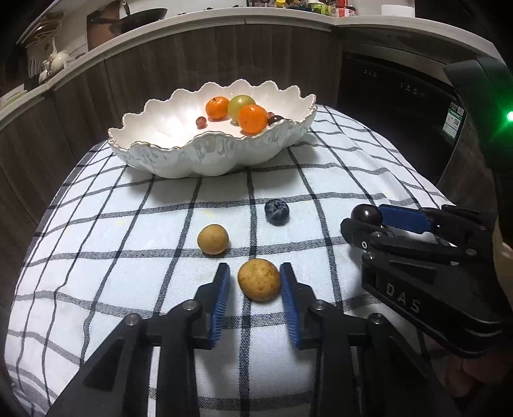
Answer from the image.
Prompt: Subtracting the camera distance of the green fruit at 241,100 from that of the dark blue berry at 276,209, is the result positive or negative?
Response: negative

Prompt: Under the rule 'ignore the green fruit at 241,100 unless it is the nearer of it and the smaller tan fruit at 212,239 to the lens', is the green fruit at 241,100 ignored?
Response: yes

